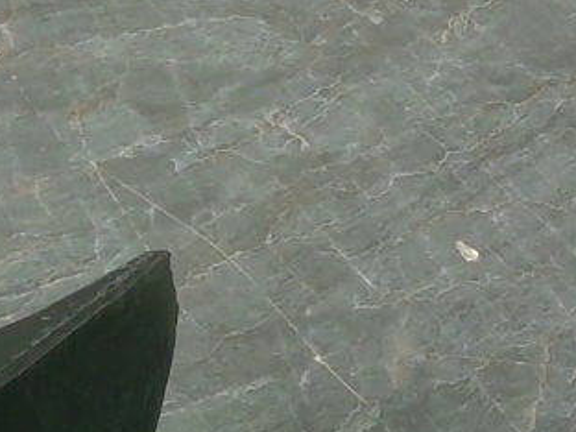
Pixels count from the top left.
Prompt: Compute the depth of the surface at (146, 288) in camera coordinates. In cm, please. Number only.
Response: 13.5

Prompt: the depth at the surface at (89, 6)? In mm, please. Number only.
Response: 340

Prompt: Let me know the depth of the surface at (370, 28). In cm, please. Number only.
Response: 35.5

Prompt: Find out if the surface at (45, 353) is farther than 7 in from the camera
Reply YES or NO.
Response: NO

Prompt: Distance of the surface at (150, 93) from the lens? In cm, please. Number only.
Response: 31.4

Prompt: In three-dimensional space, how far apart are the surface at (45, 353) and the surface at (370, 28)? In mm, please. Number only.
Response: 280

